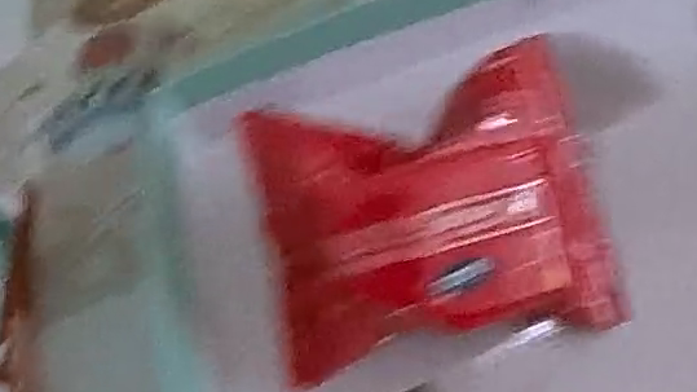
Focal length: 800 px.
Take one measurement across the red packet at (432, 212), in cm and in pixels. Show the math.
Physical size ≈ 8.2 cm
Edge pixels: (268, 249), (590, 178)
Size in pixels = √((590 - 268)² + (249 - 178)²) = 330 px
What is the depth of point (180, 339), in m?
0.20
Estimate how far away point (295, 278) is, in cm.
19.2
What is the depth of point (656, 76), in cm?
22.3
